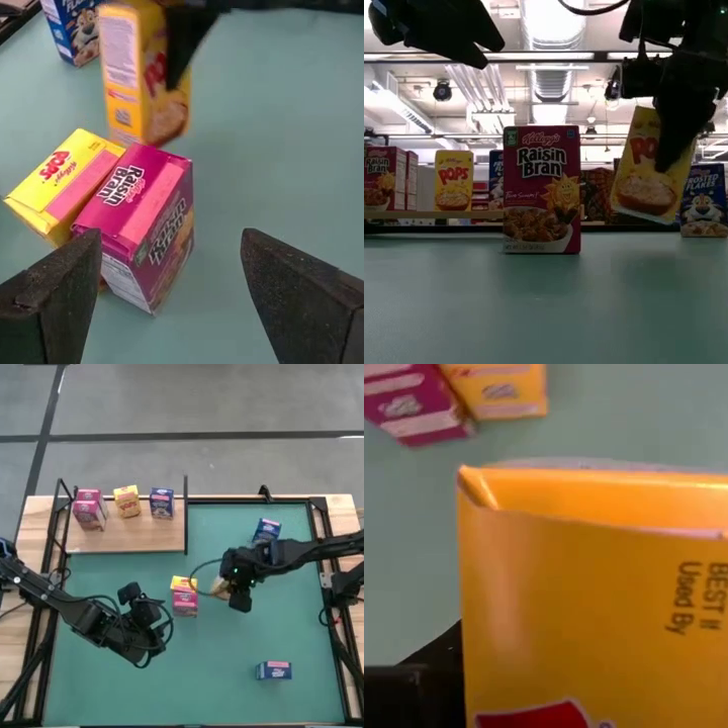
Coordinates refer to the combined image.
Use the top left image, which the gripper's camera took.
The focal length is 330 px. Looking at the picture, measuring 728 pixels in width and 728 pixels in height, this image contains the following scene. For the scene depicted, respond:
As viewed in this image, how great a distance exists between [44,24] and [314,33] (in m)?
0.426

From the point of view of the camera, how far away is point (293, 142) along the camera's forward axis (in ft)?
1.201

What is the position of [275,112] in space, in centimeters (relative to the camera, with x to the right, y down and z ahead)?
(10.6, -8.0, 39.2)

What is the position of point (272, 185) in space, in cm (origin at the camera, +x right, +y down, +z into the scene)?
(8.8, 0.4, 33.5)

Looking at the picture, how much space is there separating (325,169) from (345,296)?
11.85 inches

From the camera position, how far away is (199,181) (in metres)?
0.341

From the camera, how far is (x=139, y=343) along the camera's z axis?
9.93 inches

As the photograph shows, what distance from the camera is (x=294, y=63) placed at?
1.452 feet

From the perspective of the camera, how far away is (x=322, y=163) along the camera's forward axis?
0.349 meters

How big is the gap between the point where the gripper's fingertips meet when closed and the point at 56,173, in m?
0.116

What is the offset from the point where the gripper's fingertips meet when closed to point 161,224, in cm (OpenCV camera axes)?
(-0.9, 0.5, 8.0)

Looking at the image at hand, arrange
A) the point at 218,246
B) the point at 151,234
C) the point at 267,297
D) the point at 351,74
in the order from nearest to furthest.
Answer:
the point at 267,297 < the point at 151,234 < the point at 218,246 < the point at 351,74

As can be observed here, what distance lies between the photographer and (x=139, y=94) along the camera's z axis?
26.1 centimetres

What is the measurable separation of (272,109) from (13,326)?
387 millimetres

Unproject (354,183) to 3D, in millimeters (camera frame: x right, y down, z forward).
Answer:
(163, 2, 334)

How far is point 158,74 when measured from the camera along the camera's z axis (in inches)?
10.67

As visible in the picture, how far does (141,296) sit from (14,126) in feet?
0.978

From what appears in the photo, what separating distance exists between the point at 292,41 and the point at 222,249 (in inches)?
12.89

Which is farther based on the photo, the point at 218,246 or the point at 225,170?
the point at 225,170

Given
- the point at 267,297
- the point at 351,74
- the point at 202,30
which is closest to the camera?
the point at 267,297

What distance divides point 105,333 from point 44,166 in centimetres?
14.6

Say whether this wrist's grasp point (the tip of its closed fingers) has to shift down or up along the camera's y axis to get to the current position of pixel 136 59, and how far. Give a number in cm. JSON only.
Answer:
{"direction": "up", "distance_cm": 11.2}

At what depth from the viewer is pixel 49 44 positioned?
0.500 meters

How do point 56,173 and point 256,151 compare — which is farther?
point 256,151

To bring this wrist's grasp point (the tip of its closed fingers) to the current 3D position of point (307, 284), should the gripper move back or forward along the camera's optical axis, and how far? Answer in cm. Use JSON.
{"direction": "back", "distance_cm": 3.6}

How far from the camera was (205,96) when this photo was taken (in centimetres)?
41.4

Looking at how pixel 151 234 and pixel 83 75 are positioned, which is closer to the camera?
pixel 151 234
